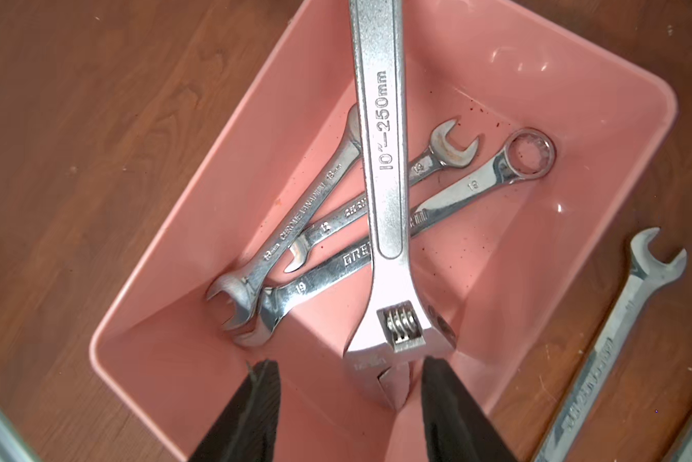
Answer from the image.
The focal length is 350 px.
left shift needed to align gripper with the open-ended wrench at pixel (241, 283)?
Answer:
Yes.
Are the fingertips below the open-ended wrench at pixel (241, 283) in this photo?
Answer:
Yes.
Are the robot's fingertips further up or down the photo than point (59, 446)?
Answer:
Up.
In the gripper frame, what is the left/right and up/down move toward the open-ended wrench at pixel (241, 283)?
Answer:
Left by 3.1 inches, down by 2.7 inches.
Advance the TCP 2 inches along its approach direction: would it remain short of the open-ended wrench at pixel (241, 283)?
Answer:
Yes.
